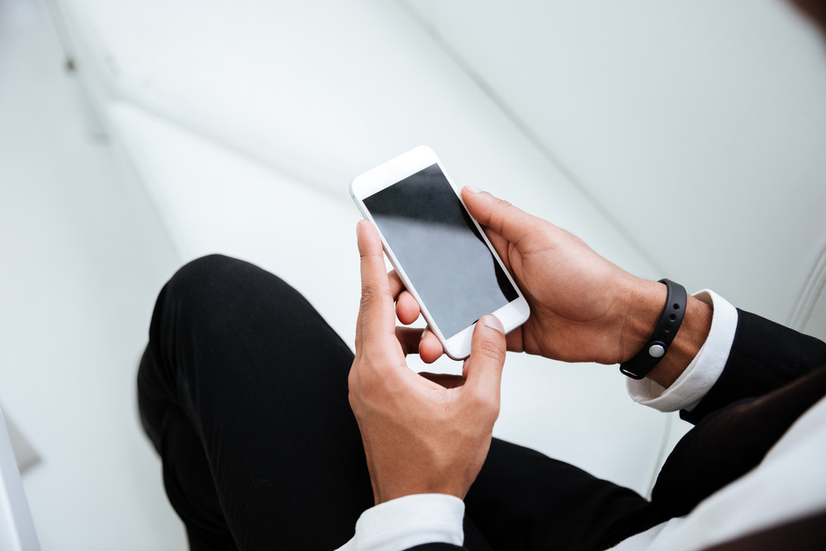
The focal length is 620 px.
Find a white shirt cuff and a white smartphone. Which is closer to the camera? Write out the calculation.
White shirt cuff: at (697, 366), depth ≈ 38.4 cm
White smartphone: at (438, 249), depth ≈ 43.0 cm
Depths: 38.4 < 43.0
Closer to the camera: white shirt cuff
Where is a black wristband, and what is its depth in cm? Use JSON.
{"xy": [659, 334], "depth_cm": 40.6}
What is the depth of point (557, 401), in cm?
50.4
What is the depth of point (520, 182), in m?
0.59
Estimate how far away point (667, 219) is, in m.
0.51
